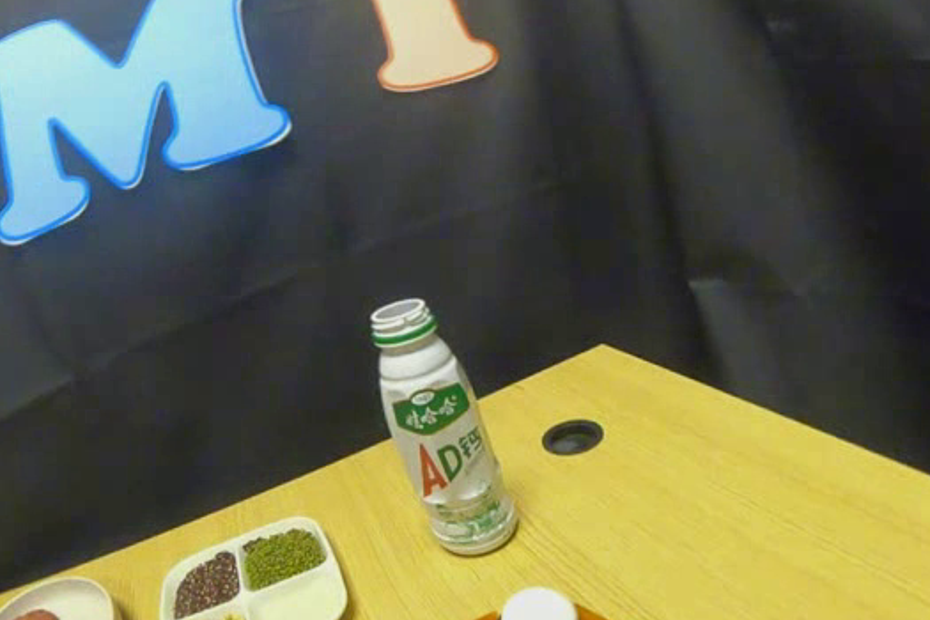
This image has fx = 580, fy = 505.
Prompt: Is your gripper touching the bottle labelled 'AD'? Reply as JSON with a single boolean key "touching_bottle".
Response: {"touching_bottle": false}

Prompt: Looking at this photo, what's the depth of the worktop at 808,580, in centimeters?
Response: 29.7 cm.

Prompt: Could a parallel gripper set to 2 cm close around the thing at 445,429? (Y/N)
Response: N.

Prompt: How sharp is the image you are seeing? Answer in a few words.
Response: Somewhat soft and slightly blurry

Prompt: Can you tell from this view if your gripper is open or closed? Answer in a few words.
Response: No, can't tell from this view

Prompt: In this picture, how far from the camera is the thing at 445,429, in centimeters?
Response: 33.1 cm.

